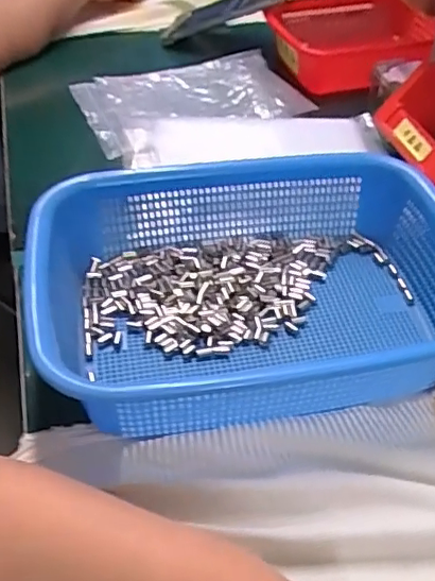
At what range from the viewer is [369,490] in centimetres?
32.3

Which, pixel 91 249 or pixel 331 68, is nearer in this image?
pixel 91 249

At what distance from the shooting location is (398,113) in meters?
0.581

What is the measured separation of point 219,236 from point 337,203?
0.100 meters

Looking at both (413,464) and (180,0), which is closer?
(413,464)

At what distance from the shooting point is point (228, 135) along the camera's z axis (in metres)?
0.612

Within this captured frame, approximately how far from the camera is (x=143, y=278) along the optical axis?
453 mm

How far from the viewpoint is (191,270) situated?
459 millimetres

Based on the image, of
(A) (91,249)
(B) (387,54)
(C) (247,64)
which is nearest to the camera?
(A) (91,249)

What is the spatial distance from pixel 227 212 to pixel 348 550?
0.897 ft

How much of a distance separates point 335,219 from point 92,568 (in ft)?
1.116

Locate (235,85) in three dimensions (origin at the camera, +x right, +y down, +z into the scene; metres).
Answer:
(0.021, -0.225, 0.687)

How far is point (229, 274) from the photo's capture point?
0.458m

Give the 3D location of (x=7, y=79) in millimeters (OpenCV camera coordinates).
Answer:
(-232, -233, 718)

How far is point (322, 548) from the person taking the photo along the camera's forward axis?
30.8 cm

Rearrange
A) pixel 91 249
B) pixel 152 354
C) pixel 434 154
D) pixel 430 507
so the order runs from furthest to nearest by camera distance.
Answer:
pixel 434 154 → pixel 91 249 → pixel 152 354 → pixel 430 507

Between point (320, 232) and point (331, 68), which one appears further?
point (331, 68)

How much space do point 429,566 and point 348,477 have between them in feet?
0.217

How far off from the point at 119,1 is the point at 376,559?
79.3 cm

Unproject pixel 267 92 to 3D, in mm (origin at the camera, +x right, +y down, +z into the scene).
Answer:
(58, -217, 684)

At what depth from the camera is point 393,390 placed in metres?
0.373

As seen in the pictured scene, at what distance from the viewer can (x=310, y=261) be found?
47.3 cm
